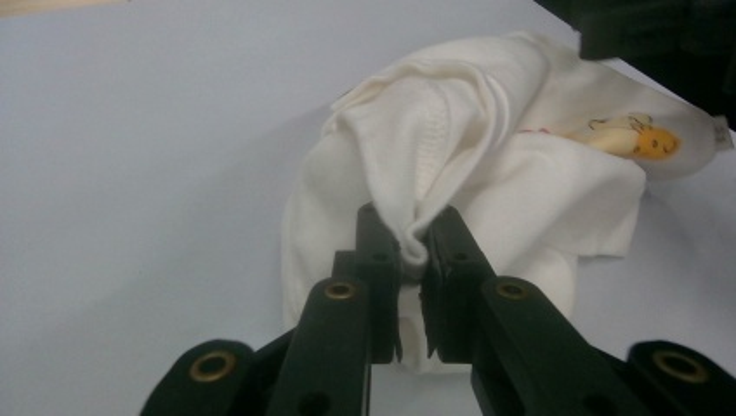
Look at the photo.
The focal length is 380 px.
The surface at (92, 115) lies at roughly 0.205 m from the camera.
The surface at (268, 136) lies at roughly 0.227 m from the camera.
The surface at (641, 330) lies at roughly 0.215 m from the camera.
